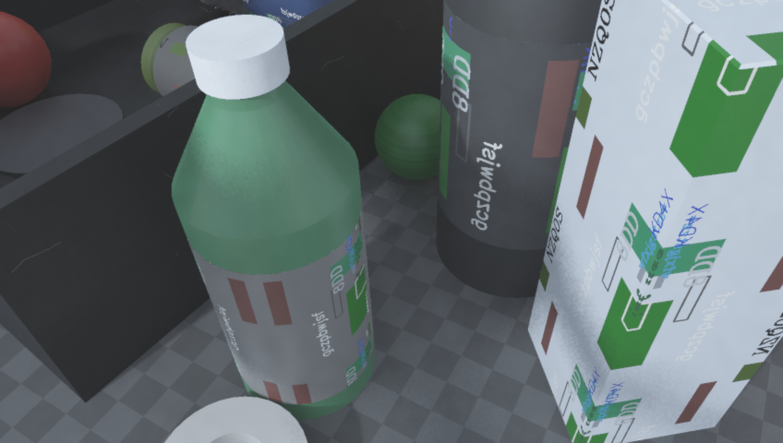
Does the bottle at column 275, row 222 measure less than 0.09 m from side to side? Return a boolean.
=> true
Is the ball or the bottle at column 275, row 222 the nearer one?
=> bottle
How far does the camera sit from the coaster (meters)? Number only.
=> 0.454
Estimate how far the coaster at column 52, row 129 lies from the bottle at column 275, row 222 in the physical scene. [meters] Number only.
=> 0.345
